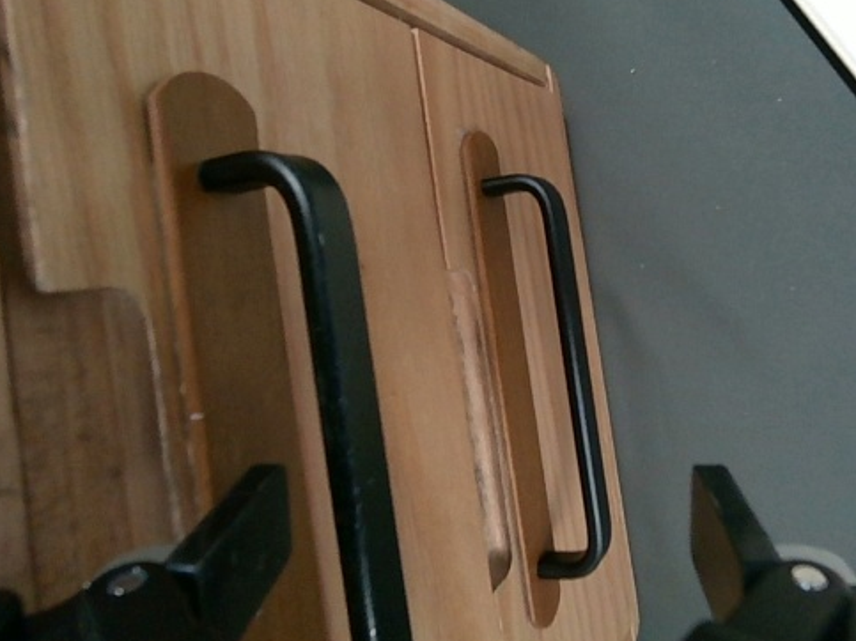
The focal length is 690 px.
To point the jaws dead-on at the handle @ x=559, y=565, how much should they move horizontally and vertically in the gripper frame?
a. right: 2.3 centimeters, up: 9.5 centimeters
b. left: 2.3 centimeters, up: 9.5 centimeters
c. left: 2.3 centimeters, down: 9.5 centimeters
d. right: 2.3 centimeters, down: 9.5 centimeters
d. right: 2.3 centimeters, down: 9.5 centimeters
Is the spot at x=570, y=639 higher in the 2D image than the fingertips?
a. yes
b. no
b. no
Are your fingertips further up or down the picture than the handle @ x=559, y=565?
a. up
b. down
a. up
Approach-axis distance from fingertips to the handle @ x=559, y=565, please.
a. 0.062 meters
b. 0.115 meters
b. 0.115 meters
